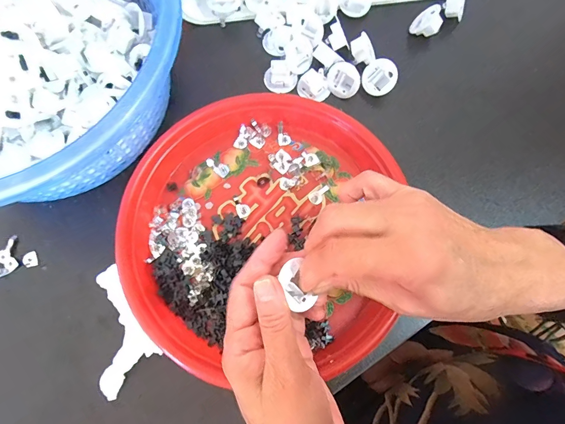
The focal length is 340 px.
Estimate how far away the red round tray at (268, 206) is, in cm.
29.1
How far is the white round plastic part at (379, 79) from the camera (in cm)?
33.2
